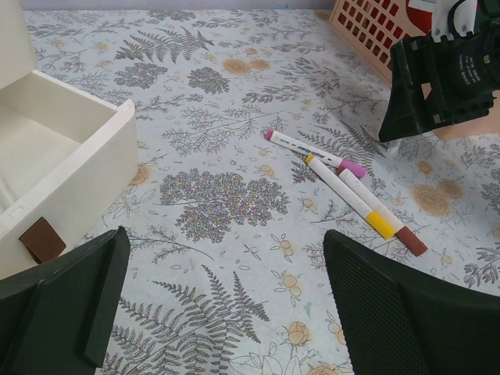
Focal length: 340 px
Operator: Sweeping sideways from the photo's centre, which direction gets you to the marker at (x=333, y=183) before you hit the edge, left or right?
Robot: right
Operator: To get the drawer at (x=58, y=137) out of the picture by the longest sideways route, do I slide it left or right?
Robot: right
